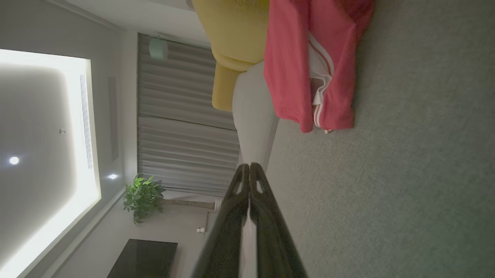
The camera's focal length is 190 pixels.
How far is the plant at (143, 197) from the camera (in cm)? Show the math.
Real size ~ 76.1 cm
Opposite edges: (140, 223), (146, 180)
Size in the image = sqrt((146 - 140)**2 + (223 - 180)**2) = 43 px
Distance = focal length * real size / size in the image = 190 * 76.1 / 43 = 336.3 cm
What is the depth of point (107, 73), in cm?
296.7
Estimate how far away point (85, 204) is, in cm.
283.9
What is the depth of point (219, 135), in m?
4.03
